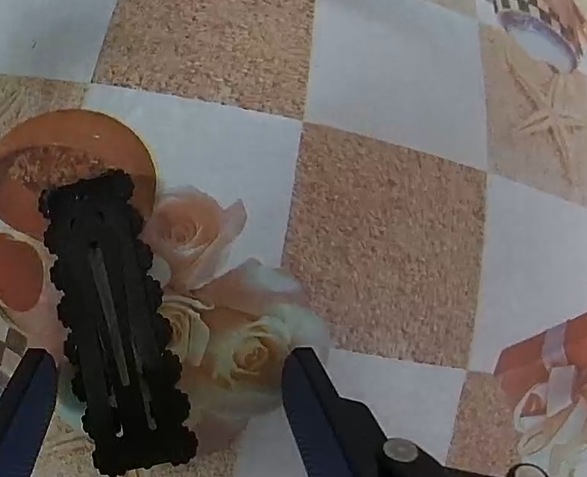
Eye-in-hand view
> Now find how far pixel (166,132) is from the black scalloped hair clip located at (119,324). (Unit: m) Return JSON.
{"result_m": 0.056}
> distance from camera to pixel (476,324)? (Unit: m) Return JSON.
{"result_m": 0.143}
> Depth to the black scalloped hair clip located at (119,324), please. (Unit: m) Return JSON.
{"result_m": 0.115}
> Tell me which of pixel (126,387) and pixel (166,132) sits nearer to the lens. Return JSON.
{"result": "pixel (126,387)"}
